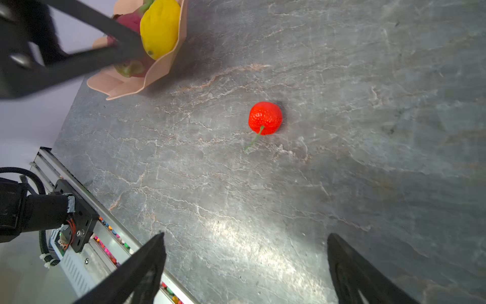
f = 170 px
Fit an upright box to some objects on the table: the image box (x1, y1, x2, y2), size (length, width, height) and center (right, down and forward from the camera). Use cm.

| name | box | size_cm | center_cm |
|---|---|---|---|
| red strawberry | [246, 102, 282, 149] | [5.1, 3.3, 3.2] | [2.4, -3.1, 20.6] |

